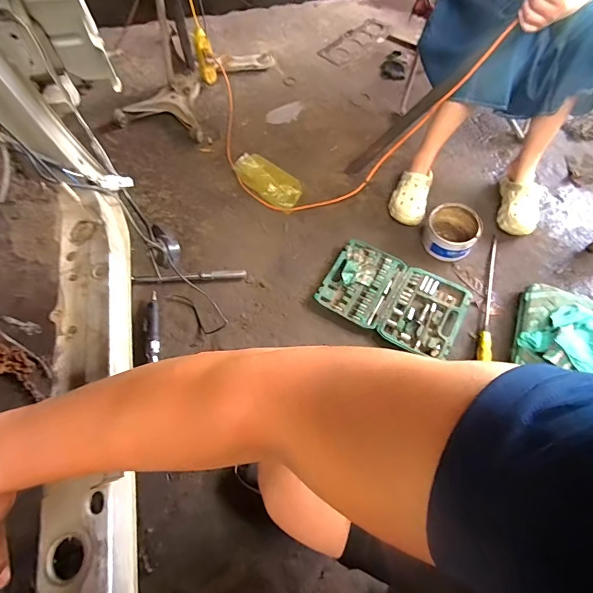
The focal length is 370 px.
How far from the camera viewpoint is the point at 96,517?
1.341 feet

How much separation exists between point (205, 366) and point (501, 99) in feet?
3.561

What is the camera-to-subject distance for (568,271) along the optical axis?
113.7 centimetres

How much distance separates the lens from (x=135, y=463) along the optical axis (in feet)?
0.923

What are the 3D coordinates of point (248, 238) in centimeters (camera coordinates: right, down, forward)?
(-15.5, -18.8, 120.3)

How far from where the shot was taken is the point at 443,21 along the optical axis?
1.045 meters

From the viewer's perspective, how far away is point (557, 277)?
113.4cm

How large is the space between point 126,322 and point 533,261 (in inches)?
45.69

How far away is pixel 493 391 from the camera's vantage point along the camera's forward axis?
180mm

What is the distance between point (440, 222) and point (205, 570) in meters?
1.143

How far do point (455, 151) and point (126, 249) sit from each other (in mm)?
1177

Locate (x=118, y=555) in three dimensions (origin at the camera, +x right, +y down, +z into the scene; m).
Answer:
(-0.192, 0.278, 0.403)

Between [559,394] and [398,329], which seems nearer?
[559,394]

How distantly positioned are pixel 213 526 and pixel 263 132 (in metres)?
1.265

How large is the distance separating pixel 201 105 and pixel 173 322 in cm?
92.8

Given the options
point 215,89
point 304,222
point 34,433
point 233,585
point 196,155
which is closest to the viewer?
point 34,433

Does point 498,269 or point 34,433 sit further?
point 498,269

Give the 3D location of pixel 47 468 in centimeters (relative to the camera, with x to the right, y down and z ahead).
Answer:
(-19.3, 13.3, 29.1)

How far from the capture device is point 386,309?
1.061 m

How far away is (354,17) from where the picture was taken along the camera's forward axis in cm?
169.9

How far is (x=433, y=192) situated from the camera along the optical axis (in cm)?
132.4

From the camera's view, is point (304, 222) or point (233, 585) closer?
point (233, 585)

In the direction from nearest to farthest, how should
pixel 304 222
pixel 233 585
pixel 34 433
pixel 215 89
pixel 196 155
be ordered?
pixel 34 433
pixel 233 585
pixel 304 222
pixel 196 155
pixel 215 89
